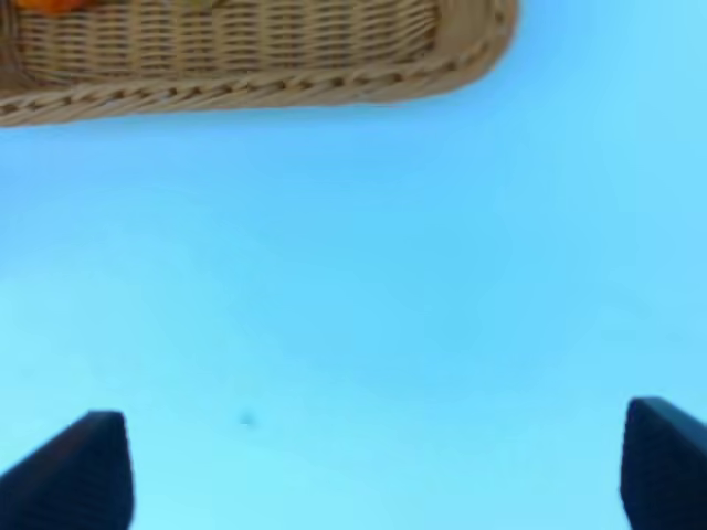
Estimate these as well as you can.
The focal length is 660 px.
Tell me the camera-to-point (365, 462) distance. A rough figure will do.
around 35 centimeters

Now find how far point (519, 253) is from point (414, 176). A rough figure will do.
around 7 centimeters

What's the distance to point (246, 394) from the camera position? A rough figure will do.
around 36 centimeters

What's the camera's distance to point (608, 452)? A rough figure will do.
around 33 centimeters

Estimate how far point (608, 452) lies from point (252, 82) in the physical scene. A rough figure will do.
around 25 centimeters

